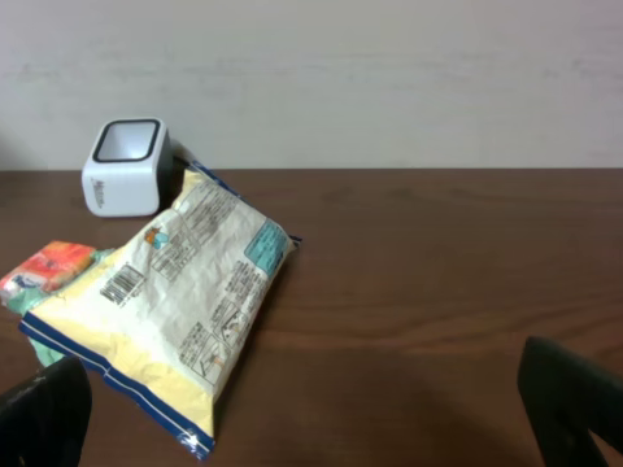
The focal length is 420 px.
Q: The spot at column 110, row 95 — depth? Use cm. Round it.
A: 56
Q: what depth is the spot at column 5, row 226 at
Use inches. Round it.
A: 19
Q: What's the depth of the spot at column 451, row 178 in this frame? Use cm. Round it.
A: 58
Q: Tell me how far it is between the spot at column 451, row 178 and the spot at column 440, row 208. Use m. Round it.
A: 0.09
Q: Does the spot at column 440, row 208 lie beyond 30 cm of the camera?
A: Yep
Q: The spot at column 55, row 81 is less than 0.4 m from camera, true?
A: Nope
